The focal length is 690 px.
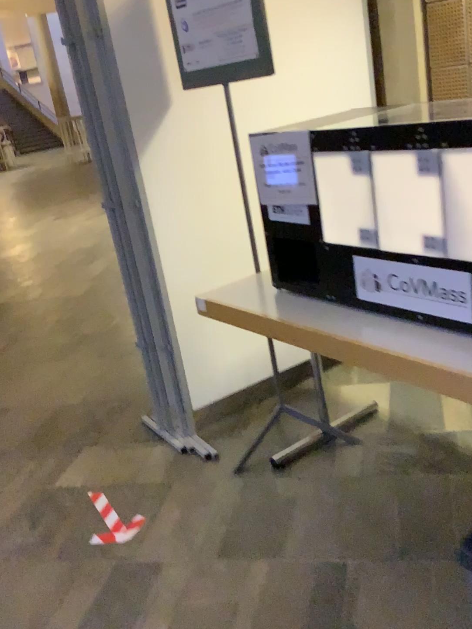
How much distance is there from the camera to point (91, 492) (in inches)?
109

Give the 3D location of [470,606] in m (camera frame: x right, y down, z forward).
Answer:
(0.63, 0.78, 1.83)

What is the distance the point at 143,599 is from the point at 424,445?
1202 mm

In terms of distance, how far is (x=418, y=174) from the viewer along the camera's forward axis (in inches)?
65.4

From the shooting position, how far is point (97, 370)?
4.10 m

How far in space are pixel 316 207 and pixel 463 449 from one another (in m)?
1.16

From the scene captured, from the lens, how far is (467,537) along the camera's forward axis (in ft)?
5.31

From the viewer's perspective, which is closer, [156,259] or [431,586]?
[431,586]

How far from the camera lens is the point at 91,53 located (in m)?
2.50

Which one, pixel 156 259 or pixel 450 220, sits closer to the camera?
pixel 450 220

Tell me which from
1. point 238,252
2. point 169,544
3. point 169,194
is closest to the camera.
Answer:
point 169,544

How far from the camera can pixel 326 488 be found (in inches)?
98.7

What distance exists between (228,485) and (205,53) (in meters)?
1.56

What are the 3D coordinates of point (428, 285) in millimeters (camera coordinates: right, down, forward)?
(487, -73, 1744)

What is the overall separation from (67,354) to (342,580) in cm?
280

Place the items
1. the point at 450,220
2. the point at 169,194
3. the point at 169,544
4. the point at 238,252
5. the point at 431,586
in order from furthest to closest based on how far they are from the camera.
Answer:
1. the point at 238,252
2. the point at 169,194
3. the point at 169,544
4. the point at 431,586
5. the point at 450,220

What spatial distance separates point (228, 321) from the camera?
2260 mm

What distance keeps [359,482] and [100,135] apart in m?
1.57

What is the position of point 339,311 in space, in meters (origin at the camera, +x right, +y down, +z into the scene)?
(0.31, -0.01, 2.04)

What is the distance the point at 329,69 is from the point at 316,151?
120 centimetres

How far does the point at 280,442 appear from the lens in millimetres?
2879

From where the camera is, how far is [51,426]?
3.45m

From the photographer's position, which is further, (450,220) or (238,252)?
(238,252)
